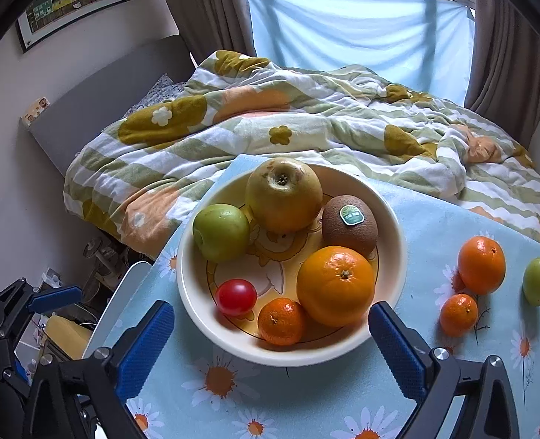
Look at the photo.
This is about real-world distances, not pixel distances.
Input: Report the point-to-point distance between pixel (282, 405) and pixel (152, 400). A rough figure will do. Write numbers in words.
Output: One hundred twenty millimetres.
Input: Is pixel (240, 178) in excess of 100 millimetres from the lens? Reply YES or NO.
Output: YES.
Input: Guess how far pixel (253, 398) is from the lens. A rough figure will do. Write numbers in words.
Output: One hundred forty-one millimetres.
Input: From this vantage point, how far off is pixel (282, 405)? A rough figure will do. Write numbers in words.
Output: One hundred thirty-five millimetres.
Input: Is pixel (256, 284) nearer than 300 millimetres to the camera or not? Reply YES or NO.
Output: YES.
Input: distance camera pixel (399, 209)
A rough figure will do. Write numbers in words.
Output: Two hundred thirty-two millimetres.
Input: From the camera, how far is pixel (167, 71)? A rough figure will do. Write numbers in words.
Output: One thousand seventy-eight millimetres.
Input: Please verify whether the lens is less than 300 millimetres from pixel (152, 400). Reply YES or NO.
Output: YES.
